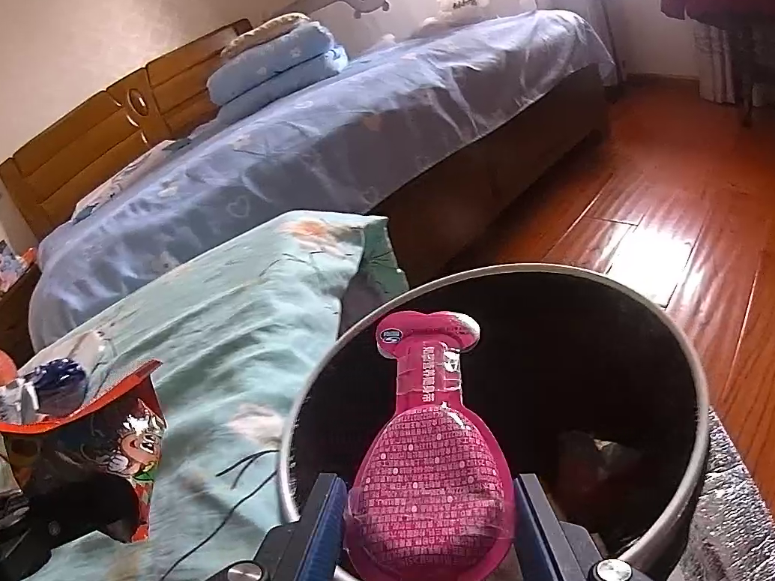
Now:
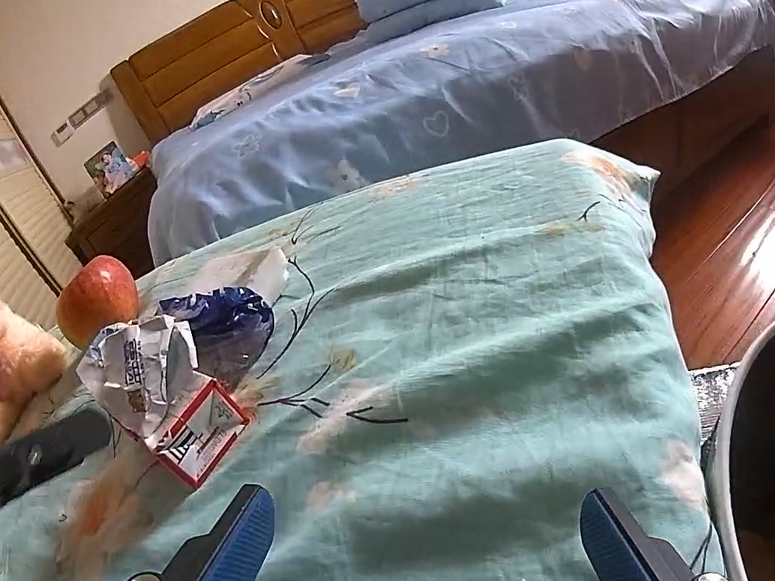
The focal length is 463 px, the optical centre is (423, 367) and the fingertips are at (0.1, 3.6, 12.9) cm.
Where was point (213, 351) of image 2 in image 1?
[51, 402]
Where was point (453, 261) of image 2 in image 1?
[183, 322]
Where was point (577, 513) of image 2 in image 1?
[185, 450]
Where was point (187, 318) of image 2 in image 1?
[33, 381]
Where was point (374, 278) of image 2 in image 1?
[143, 342]
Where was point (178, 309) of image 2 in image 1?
[31, 378]
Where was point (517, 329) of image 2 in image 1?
[193, 357]
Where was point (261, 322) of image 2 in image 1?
[79, 381]
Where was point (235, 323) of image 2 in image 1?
[61, 382]
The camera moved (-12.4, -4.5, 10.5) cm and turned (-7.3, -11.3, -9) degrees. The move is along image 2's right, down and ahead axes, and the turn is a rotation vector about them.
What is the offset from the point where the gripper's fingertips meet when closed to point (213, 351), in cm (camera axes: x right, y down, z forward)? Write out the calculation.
In image 1: (51, 402)
Lens distortion: too large to triangulate
Depth by eye ≈ 22.6 cm
Right of the camera ≈ -11.1 cm
Down from the camera ≈ -0.8 cm
Offset = (right, down, depth) - fingertips = (-11.1, -0.8, 22.6) - (0.1, 3.6, 12.9) = (-11.2, -4.4, 9.7) cm
Between the fingers? no
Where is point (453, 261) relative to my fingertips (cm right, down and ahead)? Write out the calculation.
In image 1: (183, 322)
Lens distortion: too large to triangulate
Depth by eye ≈ 23.7 cm
Right of the camera = (x - centre x) × depth / focal length = (453 - 423) × 23.7 / 463 = 1.5 cm
Down from the camera = (y - centre y) × depth / focal length = (261 - 367) × 23.7 / 463 = -5.4 cm
Offset = (right, down, depth) - fingertips = (1.5, -5.4, 23.7) - (0.1, 3.6, 12.9) = (1.4, -9.0, 10.8) cm
Between the fingers? no
